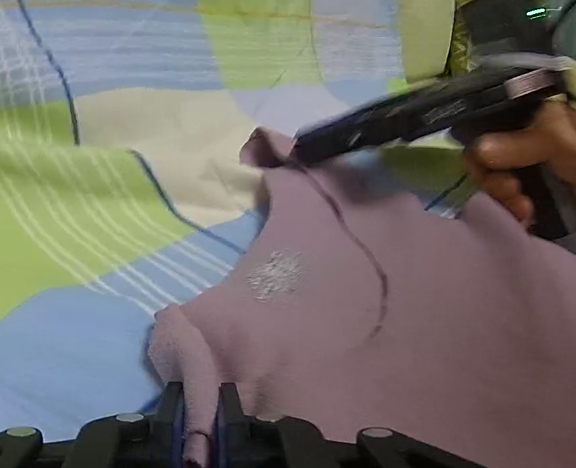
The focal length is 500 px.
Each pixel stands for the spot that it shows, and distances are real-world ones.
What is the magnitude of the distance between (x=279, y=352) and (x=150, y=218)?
0.106m

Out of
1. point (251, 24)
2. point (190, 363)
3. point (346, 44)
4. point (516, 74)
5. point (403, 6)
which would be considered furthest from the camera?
point (403, 6)

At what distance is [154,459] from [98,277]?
123 millimetres

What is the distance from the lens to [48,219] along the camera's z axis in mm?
220

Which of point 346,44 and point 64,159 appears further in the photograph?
point 346,44

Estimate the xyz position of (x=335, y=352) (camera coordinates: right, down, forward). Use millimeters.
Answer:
(19, 45, 188)

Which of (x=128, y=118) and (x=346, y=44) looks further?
(x=346, y=44)

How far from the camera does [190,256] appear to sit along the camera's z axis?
22.6 cm

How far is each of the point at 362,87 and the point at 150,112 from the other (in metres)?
0.326

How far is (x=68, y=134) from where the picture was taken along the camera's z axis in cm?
25.6

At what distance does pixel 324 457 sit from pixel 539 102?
25.8 centimetres

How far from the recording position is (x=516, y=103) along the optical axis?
25.6 centimetres

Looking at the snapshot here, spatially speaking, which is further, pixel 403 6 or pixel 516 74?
pixel 403 6

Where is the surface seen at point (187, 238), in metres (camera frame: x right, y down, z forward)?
(-0.048, 0.002, 0.237)

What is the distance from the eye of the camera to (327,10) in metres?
0.514

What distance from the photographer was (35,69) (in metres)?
0.246

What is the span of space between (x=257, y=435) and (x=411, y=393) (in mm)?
93

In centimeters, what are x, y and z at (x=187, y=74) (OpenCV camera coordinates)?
(-7.3, -12.2, 35.9)

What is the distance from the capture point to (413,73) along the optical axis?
83.7cm

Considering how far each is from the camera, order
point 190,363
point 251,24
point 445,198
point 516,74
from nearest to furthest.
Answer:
point 190,363 → point 516,74 → point 445,198 → point 251,24

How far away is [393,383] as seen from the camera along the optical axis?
18.0 centimetres

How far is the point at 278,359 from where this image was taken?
177mm

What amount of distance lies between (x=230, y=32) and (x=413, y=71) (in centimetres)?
52.2
